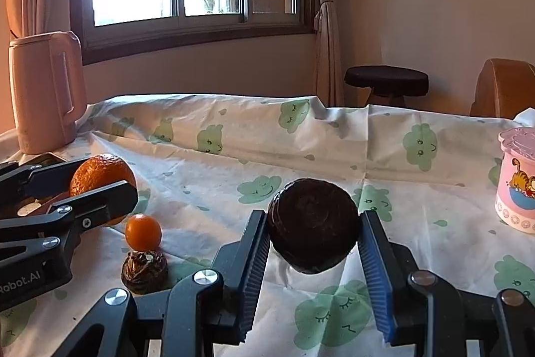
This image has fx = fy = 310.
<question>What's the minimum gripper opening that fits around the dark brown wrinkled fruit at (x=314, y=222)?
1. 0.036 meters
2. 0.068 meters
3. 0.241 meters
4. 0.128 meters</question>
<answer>1. 0.036 meters</answer>
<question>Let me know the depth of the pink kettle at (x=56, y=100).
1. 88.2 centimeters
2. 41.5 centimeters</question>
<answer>2. 41.5 centimeters</answer>
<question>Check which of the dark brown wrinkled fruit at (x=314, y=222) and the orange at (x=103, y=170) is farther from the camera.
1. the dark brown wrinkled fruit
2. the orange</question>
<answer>2. the orange</answer>
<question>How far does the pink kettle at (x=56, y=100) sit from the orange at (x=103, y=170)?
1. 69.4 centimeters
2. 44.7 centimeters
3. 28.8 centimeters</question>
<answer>2. 44.7 centimeters</answer>
